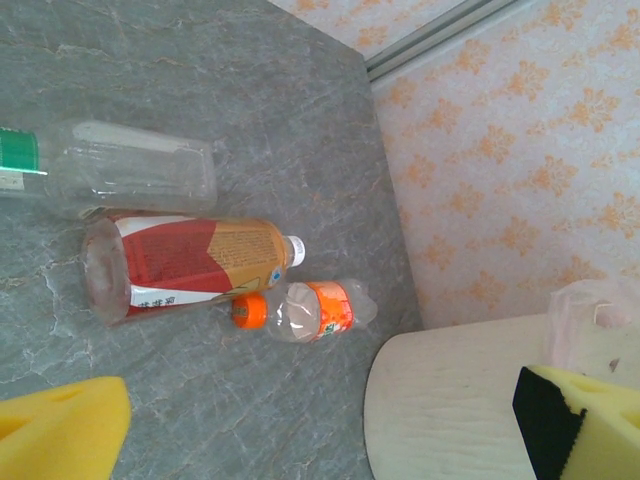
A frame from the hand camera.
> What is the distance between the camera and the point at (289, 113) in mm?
~483 mm
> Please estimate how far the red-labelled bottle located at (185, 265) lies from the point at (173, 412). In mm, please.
~124 mm
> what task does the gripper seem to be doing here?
Probably picking up plastic bottles, maybe to put them in a bin.
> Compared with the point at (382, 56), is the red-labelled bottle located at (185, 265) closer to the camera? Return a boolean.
True
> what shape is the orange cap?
short cylinder
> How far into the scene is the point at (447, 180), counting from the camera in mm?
~636 mm
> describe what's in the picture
Three plastic bottles lie on a grey marbled surface beside a white rounded object and a floral-patterned wall, with yellow gripper fingers at the bottom corners.
